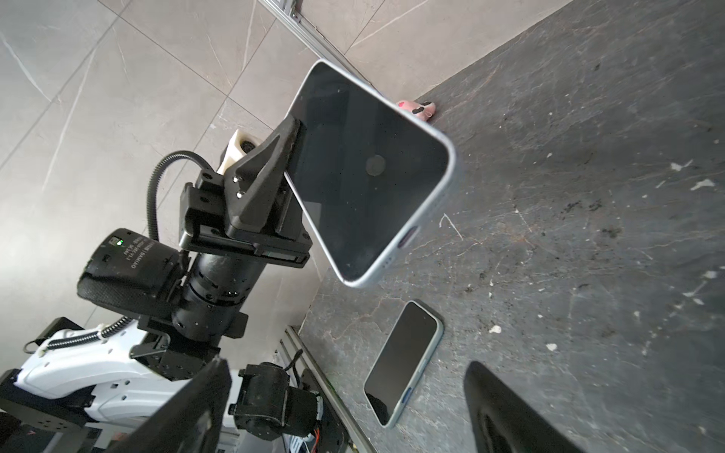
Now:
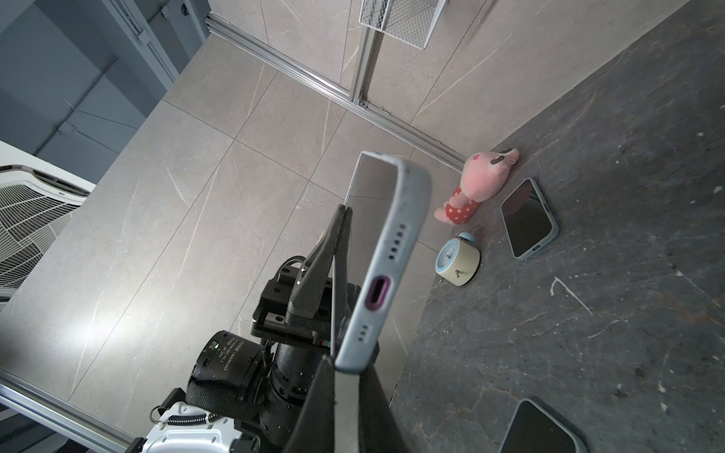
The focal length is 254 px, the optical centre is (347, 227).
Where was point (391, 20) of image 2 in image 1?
out of view
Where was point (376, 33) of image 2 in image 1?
out of view
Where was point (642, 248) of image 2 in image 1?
[501, 193]
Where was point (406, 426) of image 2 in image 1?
[316, 334]
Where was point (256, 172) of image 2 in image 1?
[155, 72]
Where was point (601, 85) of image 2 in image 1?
[504, 59]
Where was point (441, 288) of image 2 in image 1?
hidden
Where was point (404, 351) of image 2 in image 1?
[319, 277]
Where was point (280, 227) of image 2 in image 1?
[190, 146]
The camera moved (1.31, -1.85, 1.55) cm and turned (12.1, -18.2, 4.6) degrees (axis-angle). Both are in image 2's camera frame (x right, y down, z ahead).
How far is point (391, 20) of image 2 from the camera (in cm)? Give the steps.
Match in image 1: out of view, so can't triangulate
Depth by eye ≈ 46.2 cm
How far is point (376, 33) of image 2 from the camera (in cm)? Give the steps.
Match in image 1: out of view, so can't triangulate
Depth by eye ≈ 58.9 cm
